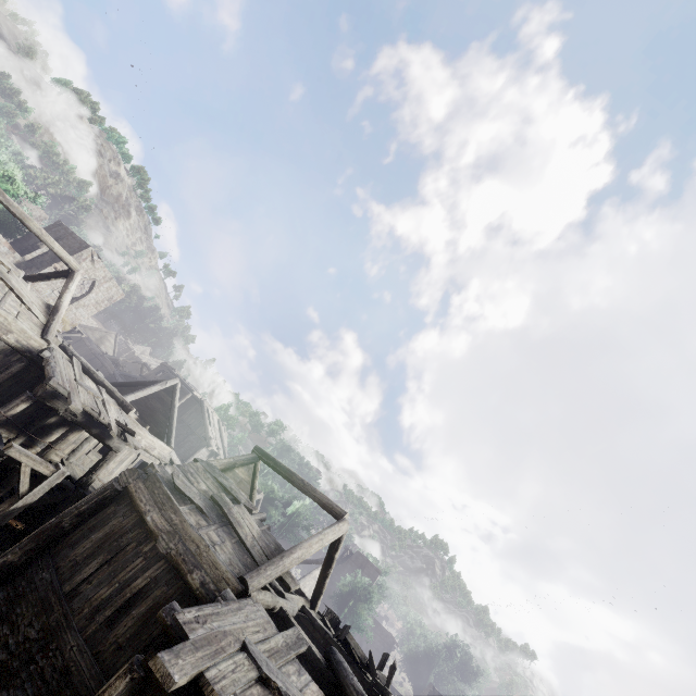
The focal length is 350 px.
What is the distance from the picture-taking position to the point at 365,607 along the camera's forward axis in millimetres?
37156

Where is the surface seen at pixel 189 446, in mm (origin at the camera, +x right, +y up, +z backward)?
(-17051, -10605, -37500)

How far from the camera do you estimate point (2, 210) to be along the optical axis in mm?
29828

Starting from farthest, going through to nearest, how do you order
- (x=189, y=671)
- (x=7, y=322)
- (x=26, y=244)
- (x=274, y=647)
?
1. (x=26, y=244)
2. (x=7, y=322)
3. (x=274, y=647)
4. (x=189, y=671)

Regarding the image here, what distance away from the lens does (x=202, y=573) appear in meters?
8.23

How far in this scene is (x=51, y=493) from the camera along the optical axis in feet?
46.4

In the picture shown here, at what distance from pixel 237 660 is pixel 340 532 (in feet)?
21.3

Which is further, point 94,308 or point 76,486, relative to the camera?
point 94,308

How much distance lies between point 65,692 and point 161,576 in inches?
93.2

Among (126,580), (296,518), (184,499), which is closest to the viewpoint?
(126,580)

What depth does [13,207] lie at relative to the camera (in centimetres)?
1495

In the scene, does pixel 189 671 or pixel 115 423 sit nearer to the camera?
pixel 189 671

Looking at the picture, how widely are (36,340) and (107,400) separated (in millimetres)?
3565

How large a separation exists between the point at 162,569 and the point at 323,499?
19.4 feet

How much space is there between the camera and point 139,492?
9.66 metres

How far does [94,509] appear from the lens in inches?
373

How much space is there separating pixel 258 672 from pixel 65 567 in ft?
20.3

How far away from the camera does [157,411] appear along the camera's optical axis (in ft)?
74.3

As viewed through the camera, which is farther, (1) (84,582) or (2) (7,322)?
(2) (7,322)

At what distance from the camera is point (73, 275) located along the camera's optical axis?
17.0 meters

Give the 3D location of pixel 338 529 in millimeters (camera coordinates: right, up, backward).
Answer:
(-316, -6187, -11891)

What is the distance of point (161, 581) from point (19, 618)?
10.6 ft

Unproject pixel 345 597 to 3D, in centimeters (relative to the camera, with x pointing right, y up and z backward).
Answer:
(-30, -2730, -3806)
